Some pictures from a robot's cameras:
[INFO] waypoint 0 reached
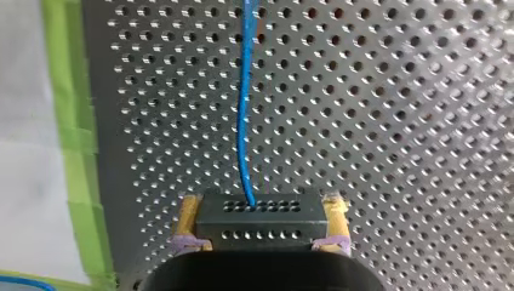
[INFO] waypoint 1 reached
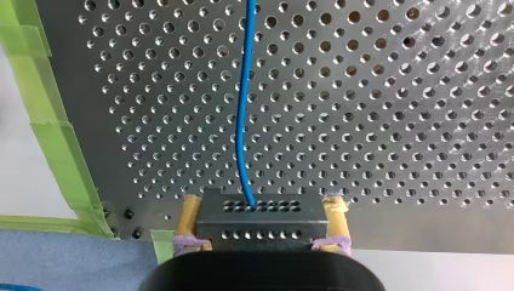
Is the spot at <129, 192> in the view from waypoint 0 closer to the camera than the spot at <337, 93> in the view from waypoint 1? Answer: no
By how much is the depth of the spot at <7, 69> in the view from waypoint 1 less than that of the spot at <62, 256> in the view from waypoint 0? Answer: 0.132 m
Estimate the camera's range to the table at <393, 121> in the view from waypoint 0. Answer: 0.307 m
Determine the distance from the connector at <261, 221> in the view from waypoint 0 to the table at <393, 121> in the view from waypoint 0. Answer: 0.233 m
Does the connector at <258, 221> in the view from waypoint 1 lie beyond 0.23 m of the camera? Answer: no
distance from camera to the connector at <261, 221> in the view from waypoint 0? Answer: 0.108 m
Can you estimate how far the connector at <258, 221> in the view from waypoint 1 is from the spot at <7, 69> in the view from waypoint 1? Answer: 0.324 m
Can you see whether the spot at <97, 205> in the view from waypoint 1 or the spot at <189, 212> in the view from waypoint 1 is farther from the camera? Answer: the spot at <97, 205> in the view from waypoint 1
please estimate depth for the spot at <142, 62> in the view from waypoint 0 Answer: 0.325 m
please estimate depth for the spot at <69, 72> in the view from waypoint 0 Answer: 0.343 m
